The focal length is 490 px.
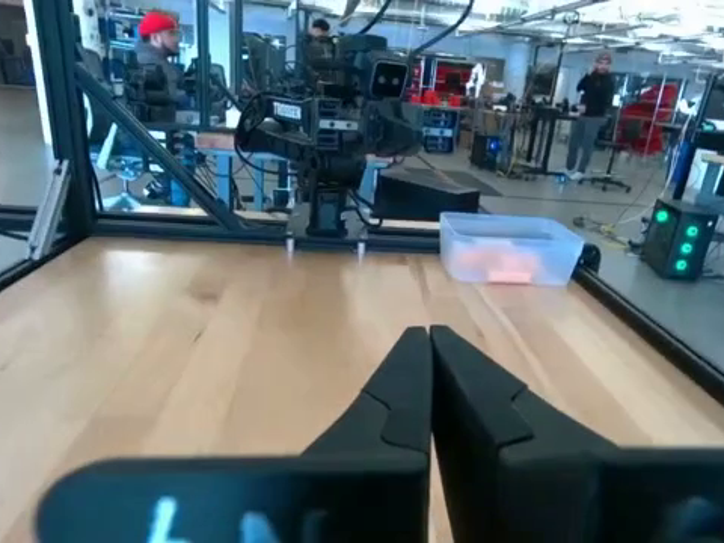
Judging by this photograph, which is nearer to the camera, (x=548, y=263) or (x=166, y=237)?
(x=548, y=263)

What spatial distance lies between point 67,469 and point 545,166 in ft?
17.01

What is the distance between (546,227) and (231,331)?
1.723 feet

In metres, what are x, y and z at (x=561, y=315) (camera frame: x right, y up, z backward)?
(0.245, -0.054, -0.586)

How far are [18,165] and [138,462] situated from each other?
415.0 centimetres

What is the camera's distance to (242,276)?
2.055 feet

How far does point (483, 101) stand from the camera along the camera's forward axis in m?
4.85

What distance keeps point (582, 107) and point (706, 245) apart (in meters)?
2.04

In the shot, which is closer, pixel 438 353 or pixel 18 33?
pixel 438 353

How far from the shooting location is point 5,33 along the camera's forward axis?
4310 mm

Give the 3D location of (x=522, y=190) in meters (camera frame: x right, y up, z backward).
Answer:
(1.616, 0.811, -4.843)

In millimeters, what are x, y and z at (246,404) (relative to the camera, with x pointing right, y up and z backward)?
(-90, -105, -391)

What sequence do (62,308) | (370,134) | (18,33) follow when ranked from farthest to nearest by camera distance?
(18,33), (370,134), (62,308)

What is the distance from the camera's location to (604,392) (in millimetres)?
438

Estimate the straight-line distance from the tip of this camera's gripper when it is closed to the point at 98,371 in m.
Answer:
0.39

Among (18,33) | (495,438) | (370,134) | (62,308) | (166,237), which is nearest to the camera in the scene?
(495,438)

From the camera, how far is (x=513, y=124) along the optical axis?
15.826ft

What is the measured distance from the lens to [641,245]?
3755mm

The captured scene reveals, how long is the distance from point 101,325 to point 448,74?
491.8 centimetres

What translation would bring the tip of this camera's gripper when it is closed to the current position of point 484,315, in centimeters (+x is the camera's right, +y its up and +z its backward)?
(12.9, -3.4, -46.3)

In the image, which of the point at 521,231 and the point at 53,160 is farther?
the point at 521,231

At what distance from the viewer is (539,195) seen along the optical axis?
4721 millimetres

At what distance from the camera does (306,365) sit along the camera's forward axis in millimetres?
450

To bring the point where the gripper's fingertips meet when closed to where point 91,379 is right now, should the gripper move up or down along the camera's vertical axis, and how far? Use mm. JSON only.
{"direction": "down", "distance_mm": 69}

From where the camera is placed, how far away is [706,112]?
12.209ft

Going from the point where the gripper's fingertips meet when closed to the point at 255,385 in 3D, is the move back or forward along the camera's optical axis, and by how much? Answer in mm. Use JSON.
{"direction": "forward", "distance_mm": 306}

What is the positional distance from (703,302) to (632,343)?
313.2cm
